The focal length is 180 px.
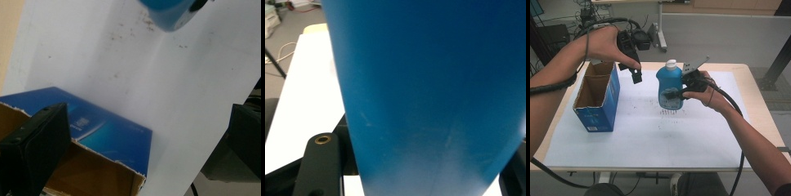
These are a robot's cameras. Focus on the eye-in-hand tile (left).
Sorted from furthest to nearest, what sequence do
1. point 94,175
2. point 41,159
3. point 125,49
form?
1. point 125,49
2. point 94,175
3. point 41,159

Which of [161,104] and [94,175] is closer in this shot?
[94,175]

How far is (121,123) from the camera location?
359mm

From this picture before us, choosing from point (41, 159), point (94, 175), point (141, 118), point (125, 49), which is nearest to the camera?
point (41, 159)

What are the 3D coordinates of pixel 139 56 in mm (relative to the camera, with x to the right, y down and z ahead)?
(19, -85, 365)

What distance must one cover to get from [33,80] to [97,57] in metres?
0.169

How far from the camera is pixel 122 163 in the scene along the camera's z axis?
23.7 centimetres

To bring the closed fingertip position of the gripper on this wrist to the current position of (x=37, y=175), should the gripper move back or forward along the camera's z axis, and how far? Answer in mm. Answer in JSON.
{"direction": "back", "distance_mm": 46}

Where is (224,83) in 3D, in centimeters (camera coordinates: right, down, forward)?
(18.6, -2.8, 35.1)

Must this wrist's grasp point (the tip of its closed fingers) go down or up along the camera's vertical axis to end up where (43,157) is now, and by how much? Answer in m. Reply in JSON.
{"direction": "down", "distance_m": 0.017}

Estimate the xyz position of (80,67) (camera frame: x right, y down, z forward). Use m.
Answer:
(-0.111, -0.067, 0.390)

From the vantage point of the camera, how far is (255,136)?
7.6cm

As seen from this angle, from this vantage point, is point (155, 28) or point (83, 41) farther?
point (83, 41)

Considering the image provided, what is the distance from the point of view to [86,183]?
0.320 metres

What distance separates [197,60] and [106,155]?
25.1 cm

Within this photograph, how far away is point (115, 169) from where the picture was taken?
372 mm

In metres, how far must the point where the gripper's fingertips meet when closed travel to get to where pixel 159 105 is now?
0.273

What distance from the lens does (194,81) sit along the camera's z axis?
1.178 feet

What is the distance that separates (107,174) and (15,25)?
1.262ft

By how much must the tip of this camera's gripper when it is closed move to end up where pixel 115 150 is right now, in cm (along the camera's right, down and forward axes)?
(-3.1, 6.9, 14.5)

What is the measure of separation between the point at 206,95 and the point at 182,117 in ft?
0.221

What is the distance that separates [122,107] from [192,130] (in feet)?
0.527

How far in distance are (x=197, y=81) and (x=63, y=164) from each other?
0.312 meters

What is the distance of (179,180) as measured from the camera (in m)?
0.413

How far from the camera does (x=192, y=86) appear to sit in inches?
14.25

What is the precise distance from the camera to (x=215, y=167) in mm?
482

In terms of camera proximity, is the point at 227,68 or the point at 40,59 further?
the point at 40,59
